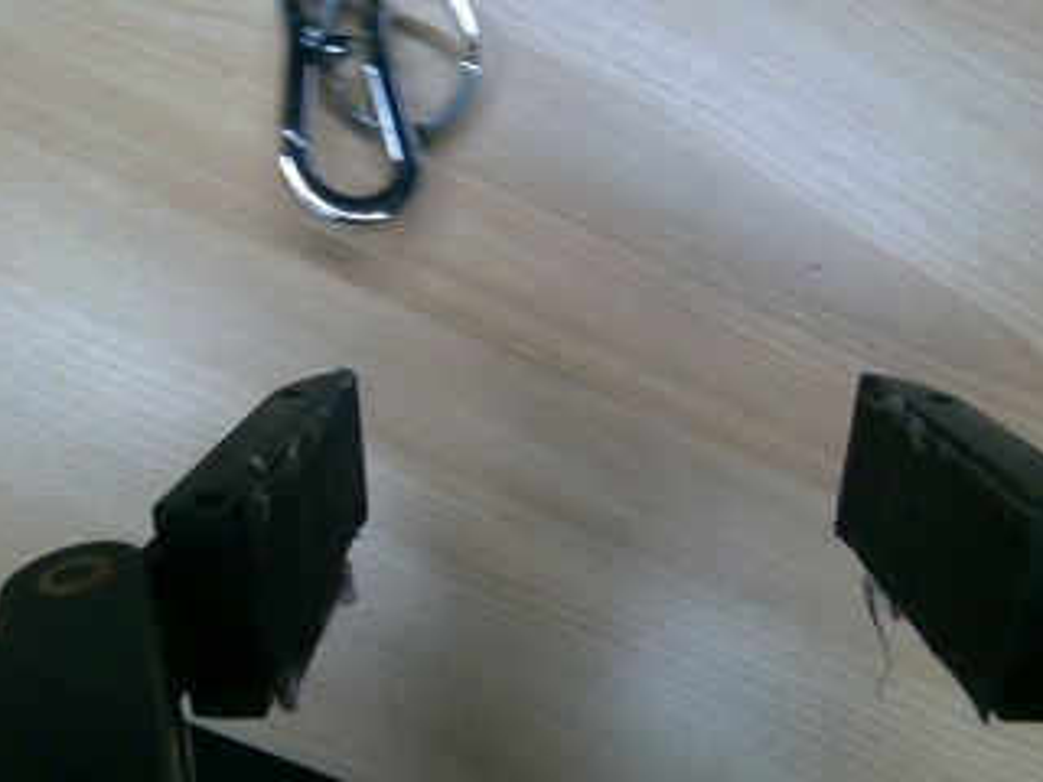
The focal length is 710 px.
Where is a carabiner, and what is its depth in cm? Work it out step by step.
Location: (321, 47)
Edge pixels: (285, 112), (402, 112)
Apparent size = 402 - 285 = 117 px
Actual size ≈ 1.9 cm
Depth = focal length * actual size / apparent size = 710 * 1.9 / 117 = 11.5 cm
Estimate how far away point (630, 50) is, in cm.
13.3
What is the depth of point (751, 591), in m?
0.143
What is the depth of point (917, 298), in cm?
14.0
